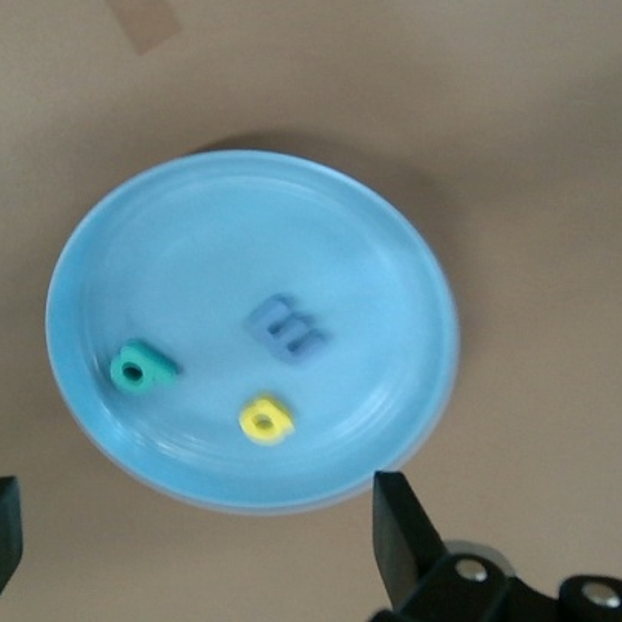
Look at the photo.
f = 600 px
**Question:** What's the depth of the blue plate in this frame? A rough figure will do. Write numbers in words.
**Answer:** Twelve inches.

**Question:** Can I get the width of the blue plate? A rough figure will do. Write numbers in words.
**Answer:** Eight inches.

